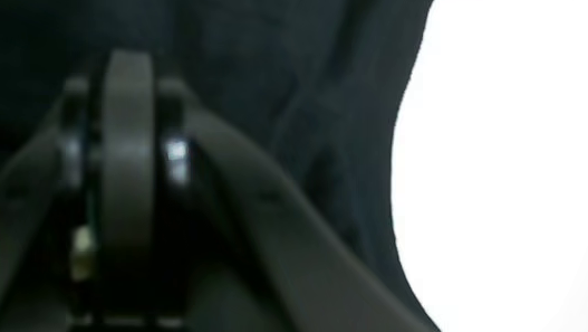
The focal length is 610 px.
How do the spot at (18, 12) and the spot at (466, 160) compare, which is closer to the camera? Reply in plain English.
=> The spot at (18, 12) is nearer the lens.
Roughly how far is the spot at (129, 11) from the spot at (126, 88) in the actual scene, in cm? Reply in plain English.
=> Best guess: 8.1cm.
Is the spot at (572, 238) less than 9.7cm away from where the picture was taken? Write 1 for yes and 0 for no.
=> 0
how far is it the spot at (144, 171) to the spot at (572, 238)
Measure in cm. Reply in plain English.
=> Around 17.8cm.
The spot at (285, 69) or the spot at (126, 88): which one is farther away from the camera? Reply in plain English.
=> That's the spot at (285, 69).
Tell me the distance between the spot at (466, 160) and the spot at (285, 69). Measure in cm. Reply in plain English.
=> That's roughly 7.5cm.
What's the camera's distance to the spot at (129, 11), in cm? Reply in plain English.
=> I'd say 17.1cm.
